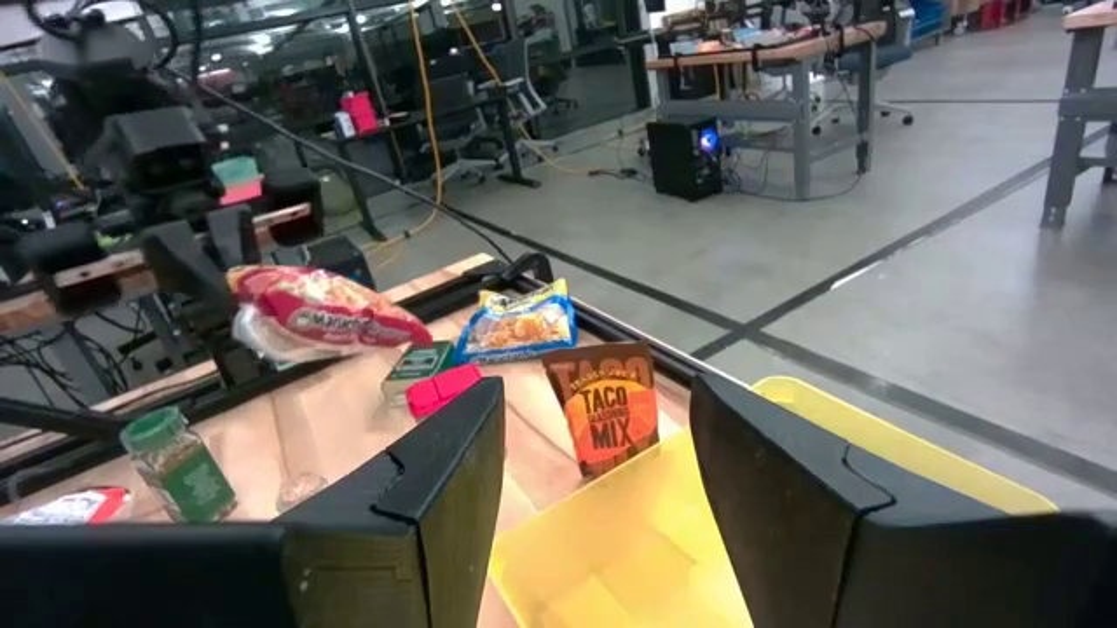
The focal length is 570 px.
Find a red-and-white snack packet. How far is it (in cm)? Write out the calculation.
Location: (311, 316)
Edges: (329, 273), (329, 356)
Apparent size = 356 - 273 = 83 px
Real size ≈ 5.4 cm
Distance from the camera = focal length * real size / apparent size = 570 * 5.4 / 83 = 37.1 cm
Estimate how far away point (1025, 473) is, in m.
1.38
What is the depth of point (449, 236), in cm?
392.2
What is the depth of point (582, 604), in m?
0.36
